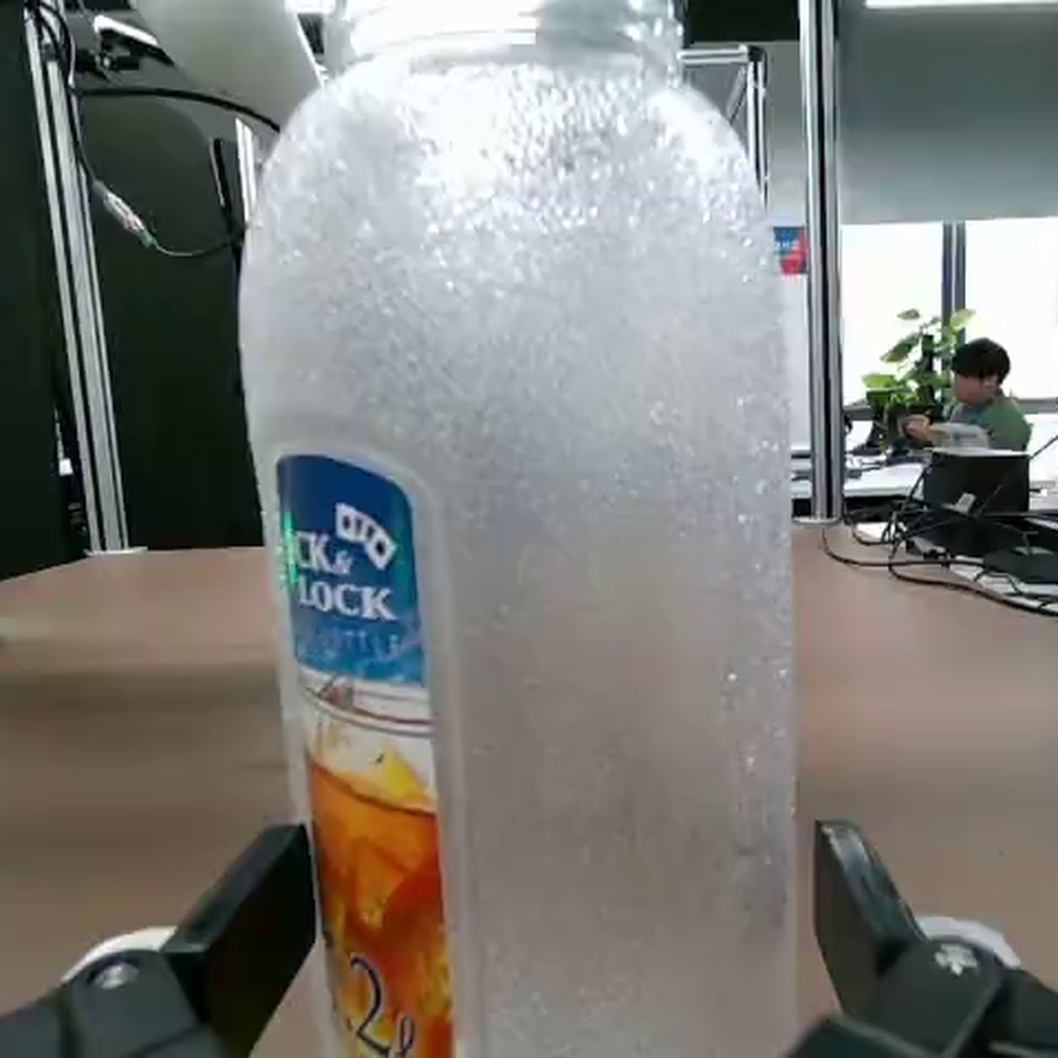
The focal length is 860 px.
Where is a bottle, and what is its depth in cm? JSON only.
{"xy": [538, 532], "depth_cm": 11.4}
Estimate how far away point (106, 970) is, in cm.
9.6
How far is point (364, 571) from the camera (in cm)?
11.7
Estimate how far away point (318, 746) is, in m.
0.127
